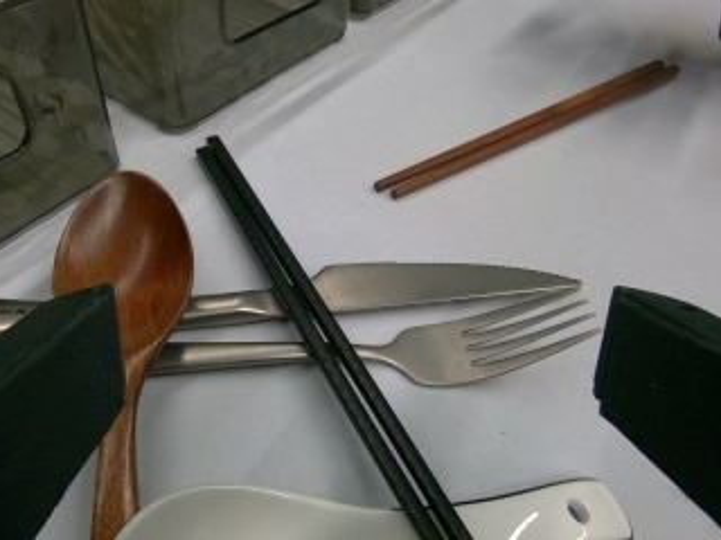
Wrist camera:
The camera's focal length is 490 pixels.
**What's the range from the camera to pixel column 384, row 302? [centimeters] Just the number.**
17.4

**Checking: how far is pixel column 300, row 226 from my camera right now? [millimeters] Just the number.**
198

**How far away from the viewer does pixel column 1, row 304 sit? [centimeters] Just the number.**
14.5

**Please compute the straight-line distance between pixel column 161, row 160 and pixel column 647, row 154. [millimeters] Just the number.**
252

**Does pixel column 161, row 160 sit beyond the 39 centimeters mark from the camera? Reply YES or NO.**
NO

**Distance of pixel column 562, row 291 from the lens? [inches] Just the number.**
7.6

